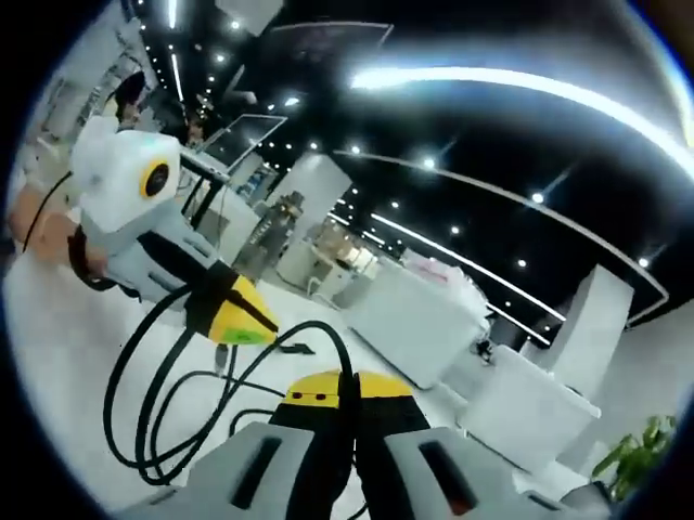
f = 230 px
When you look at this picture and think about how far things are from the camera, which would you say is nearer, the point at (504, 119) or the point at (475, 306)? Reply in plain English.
Going with the point at (475, 306).

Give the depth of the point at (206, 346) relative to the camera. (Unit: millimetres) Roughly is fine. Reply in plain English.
The point at (206, 346) sits about 231 millimeters away.

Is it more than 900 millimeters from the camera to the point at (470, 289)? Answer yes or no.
no

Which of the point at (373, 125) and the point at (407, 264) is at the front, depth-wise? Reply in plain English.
It looks like the point at (407, 264) is nearer.

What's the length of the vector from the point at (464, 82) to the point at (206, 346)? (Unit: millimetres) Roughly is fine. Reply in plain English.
Best guess: 2682 millimeters.

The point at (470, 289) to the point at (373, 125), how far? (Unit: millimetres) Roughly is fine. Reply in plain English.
They're about 3464 millimeters apart.

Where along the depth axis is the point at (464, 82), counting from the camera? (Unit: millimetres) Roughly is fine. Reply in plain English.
1602 millimeters.

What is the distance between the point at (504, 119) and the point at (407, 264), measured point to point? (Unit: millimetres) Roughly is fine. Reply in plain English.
Just about 2151 millimeters.

